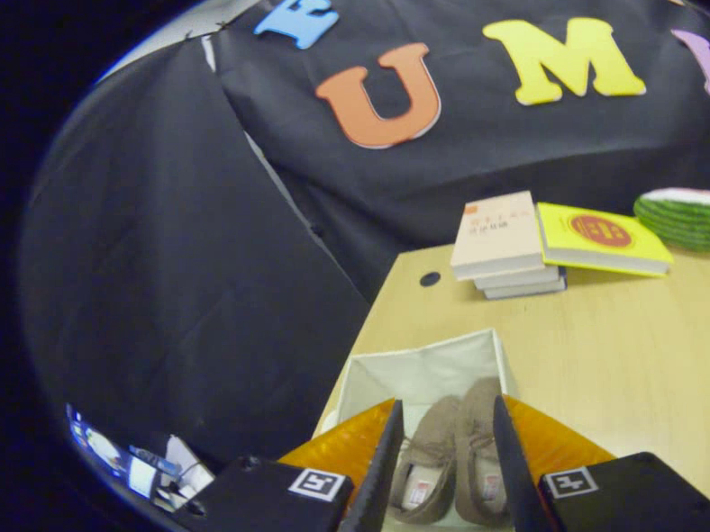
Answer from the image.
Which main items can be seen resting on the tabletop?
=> Books, a box holding shoes, and a green striped object
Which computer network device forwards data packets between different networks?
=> A router
in the picture how much farther away the point at 409,91 is than the point at 613,235
Give it in centimeters.
=> about 21.6 cm
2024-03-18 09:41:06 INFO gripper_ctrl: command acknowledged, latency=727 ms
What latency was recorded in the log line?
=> The recorded latency was 727 ms.
Range to the yellow book at 602,238? Give it in centimeters.
=> about 37.1 cm
Find the distance between the point at 345,100 and the camera. Give it in centimeters.
=> about 66.4 cm
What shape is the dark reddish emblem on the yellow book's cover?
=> Oval
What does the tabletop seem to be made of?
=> Light wood or wood laminate
What's the camera depth reading for the white fabric storage box at 420,370? Give it in centimeters.
=> about 33.7 cm
